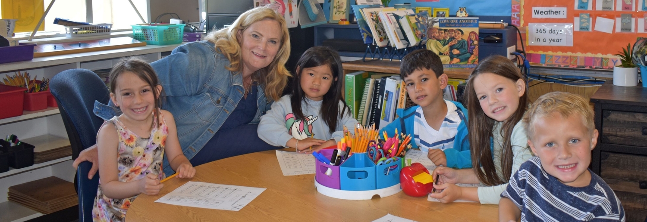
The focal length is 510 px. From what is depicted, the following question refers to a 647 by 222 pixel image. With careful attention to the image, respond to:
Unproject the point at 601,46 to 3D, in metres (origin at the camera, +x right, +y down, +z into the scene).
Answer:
(1.46, -0.34, 2.67)

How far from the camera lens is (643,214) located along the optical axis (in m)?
2.21

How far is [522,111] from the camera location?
141 centimetres

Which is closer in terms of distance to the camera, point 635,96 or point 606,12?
point 635,96

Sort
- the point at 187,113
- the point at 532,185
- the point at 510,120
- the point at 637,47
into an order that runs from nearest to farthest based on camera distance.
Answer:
the point at 532,185 → the point at 510,120 → the point at 187,113 → the point at 637,47

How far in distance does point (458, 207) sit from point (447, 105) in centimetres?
73

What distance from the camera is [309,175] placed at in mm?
1438

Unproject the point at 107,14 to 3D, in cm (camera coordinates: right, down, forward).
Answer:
(-148, -66, 349)

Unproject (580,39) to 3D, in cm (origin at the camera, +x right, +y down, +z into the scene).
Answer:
(137, -38, 272)

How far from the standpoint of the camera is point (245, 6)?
290cm

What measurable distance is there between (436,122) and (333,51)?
495 millimetres

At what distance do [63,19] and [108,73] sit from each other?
461mm

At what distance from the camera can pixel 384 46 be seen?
9.11 ft

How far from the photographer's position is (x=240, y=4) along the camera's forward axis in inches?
115

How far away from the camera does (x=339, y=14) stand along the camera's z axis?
315 centimetres

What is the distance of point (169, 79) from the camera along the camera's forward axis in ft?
6.19

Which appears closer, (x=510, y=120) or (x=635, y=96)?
(x=510, y=120)

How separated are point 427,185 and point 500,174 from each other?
0.32 m

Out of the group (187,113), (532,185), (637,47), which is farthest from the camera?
(637,47)

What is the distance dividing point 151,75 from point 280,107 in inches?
21.3

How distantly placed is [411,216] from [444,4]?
6.94 feet

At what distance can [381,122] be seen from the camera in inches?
103
